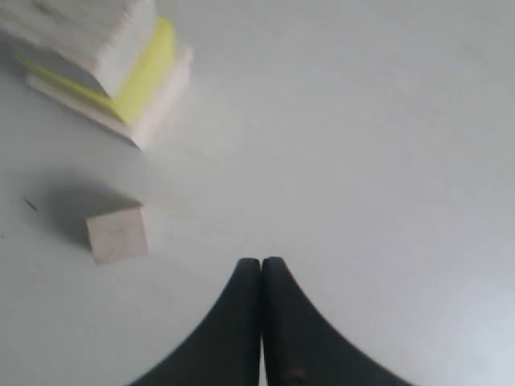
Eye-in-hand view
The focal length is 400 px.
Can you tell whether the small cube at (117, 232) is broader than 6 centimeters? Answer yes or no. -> no
